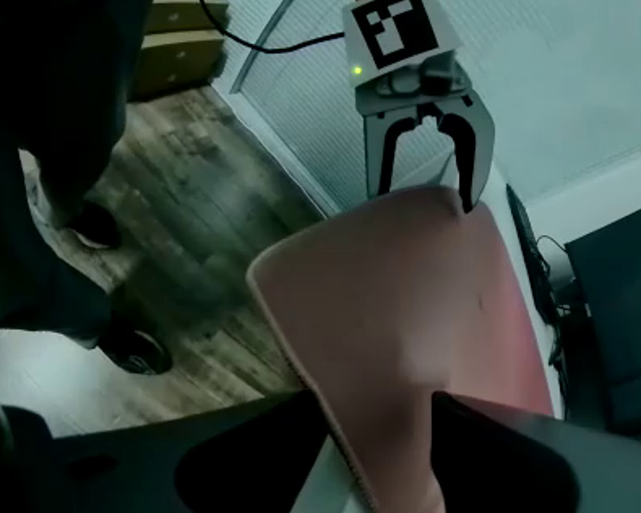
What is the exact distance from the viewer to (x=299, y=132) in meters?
1.04

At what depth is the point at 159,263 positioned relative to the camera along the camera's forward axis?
0.75 m

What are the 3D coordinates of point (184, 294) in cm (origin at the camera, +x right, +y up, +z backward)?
(-43.6, -11.3, -75.8)

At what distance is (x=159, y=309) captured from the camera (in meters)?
0.71

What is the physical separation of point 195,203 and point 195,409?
67.6 centimetres

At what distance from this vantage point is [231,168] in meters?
1.00

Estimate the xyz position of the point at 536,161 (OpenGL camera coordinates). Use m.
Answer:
(0.692, 0.340, -0.599)

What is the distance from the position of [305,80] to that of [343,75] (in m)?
0.17

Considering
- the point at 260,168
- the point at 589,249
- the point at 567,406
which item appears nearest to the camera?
the point at 567,406

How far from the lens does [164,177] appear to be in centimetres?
83.7

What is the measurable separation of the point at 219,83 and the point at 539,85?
129.3 cm

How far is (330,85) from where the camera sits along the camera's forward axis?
844 millimetres

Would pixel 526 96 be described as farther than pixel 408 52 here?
Yes

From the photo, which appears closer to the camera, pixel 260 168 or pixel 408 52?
pixel 408 52

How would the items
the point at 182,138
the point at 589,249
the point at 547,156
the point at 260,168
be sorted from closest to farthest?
the point at 589,249 → the point at 547,156 → the point at 182,138 → the point at 260,168

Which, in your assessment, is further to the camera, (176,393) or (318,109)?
(318,109)

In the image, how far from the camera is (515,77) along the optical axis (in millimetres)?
503

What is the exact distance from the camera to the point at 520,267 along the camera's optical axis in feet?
1.33

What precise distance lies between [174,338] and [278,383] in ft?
1.21

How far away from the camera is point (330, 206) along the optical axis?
3.874 ft

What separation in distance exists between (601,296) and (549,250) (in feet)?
1.17

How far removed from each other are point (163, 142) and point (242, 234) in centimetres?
48.3

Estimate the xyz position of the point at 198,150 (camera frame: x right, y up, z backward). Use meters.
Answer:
(-0.496, 0.424, -0.946)
